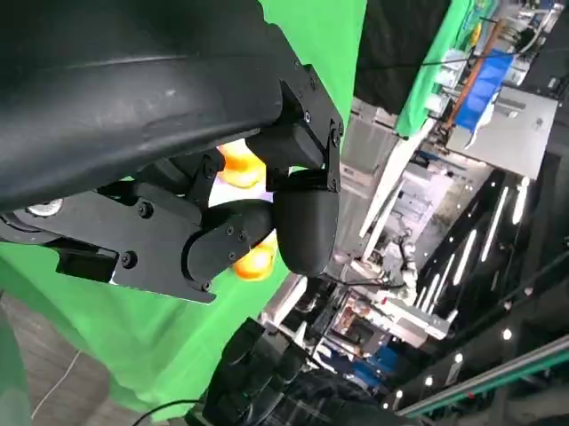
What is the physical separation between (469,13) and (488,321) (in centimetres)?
386.0

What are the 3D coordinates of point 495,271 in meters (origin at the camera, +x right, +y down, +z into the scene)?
(2.674, 0.741, 4.504)

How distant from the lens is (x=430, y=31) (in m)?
0.92

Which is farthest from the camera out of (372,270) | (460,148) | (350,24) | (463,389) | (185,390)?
(463,389)

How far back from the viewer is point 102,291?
1.047 ft

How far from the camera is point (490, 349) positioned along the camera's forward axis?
145.96 inches

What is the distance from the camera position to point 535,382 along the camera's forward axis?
2.78 metres

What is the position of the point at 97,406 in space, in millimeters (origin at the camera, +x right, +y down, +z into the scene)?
(-916, 925, 1651)

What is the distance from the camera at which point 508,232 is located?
180.03 inches

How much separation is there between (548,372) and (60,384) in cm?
328.4

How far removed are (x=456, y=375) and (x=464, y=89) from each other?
3938 millimetres

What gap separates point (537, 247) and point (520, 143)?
286.2 cm

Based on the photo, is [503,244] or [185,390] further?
[503,244]

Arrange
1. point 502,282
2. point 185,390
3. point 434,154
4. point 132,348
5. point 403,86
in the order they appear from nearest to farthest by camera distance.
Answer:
1. point 132,348
2. point 185,390
3. point 403,86
4. point 502,282
5. point 434,154

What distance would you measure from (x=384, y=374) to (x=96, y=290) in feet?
17.83

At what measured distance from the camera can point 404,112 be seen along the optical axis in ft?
3.67

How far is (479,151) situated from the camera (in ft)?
4.67

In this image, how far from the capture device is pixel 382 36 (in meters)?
1.00

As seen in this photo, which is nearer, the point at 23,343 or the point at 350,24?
the point at 350,24

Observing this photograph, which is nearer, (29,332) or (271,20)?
(271,20)

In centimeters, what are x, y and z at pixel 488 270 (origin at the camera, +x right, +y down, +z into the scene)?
(262.2, 74.0, 457.8)

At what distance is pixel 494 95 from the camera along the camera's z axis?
109.0 centimetres

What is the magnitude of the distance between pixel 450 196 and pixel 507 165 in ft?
15.26
